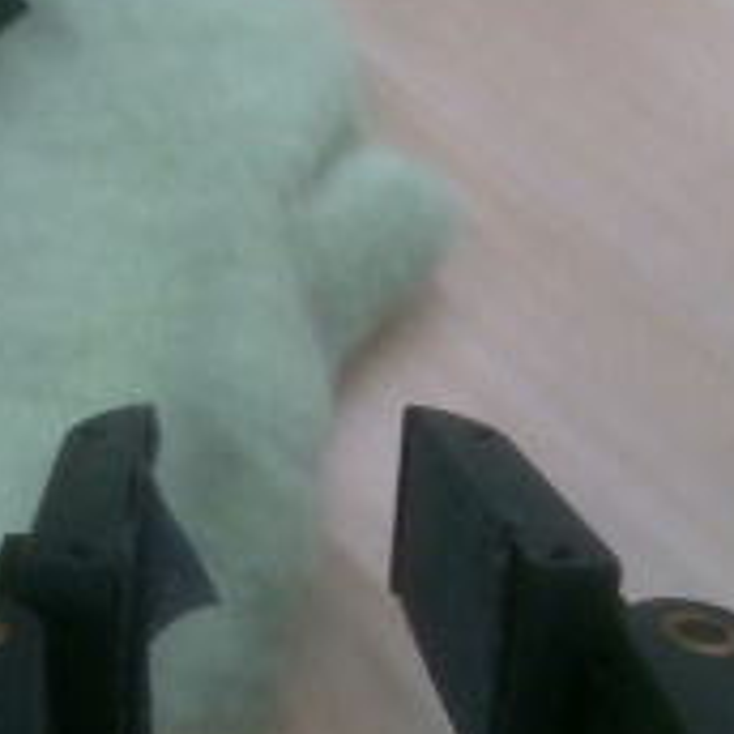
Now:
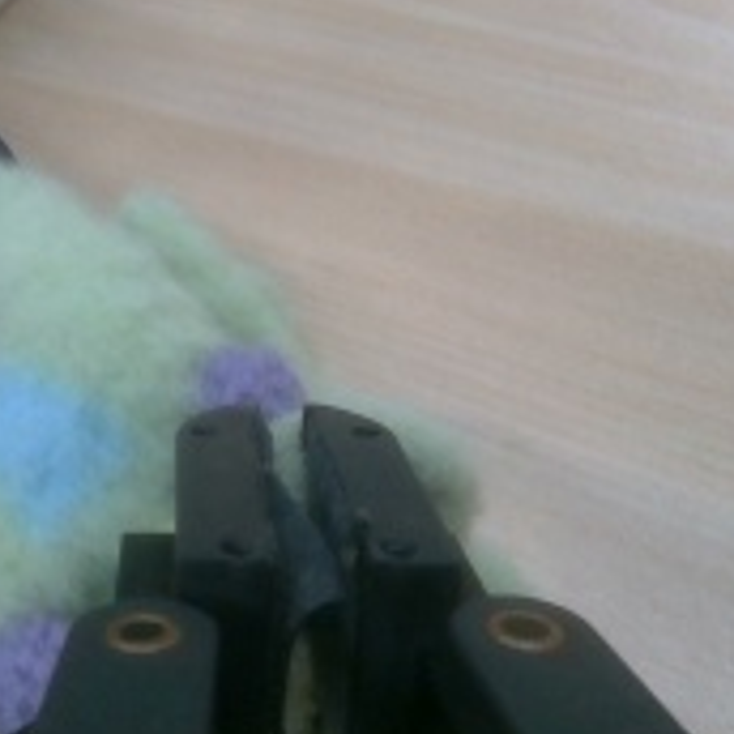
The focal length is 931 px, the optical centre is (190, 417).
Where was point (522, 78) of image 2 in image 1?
out of view
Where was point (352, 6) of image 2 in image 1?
out of view
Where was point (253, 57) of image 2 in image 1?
out of view
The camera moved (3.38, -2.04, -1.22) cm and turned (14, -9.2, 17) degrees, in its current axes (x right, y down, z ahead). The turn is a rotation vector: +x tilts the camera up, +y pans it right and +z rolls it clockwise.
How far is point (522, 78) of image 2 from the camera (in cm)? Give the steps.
Match in image 1: out of view, so can't triangulate
Estimated depth ≈ 19.0 cm
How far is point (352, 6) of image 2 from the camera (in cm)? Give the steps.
Match in image 1: out of view, so can't triangulate
Estimated depth ≈ 22.1 cm
